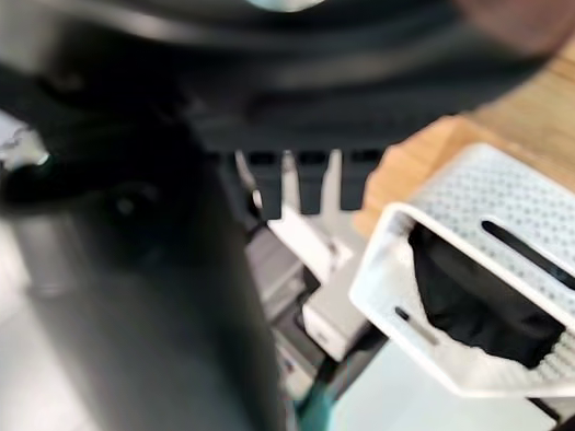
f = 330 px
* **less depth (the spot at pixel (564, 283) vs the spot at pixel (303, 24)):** The spot at pixel (303, 24)
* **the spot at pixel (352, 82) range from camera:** 5.7 cm
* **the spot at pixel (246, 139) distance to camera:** 7.8 cm
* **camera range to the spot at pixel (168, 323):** 6.7 cm
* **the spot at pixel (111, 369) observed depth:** 6.6 cm
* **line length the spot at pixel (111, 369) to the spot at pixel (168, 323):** 1.3 cm
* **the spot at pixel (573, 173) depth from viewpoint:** 33.3 cm
